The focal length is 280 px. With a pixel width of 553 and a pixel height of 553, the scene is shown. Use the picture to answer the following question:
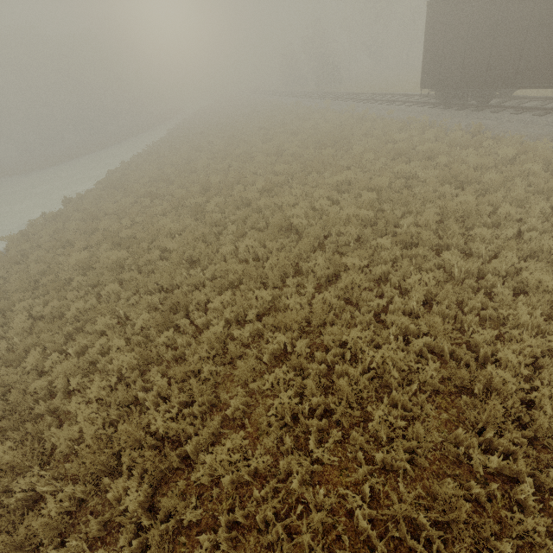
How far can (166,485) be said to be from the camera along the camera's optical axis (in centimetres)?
453

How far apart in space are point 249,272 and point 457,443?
5609 millimetres

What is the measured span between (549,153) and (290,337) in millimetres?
11025

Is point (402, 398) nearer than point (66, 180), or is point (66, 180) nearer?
point (402, 398)

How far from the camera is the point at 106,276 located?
30.4ft

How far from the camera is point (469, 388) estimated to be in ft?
15.3

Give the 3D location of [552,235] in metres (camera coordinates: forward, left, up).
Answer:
(6.49, -6.48, 0.96)

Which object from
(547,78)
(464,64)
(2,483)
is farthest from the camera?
(464,64)

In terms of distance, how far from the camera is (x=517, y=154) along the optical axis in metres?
10.7

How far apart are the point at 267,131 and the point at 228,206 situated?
13.3 meters

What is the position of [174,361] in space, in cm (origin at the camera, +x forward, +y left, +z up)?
(648, 238, -200)

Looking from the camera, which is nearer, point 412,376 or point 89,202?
point 412,376

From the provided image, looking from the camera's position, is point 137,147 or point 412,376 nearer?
point 412,376

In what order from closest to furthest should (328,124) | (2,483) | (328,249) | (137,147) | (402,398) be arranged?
(402,398), (2,483), (328,249), (328,124), (137,147)

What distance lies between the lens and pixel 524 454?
12.5 ft

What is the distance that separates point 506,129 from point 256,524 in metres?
16.2

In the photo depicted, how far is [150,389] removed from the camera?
6.03 m

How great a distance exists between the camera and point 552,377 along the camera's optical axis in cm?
421

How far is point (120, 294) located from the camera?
891cm

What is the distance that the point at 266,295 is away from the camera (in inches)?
269
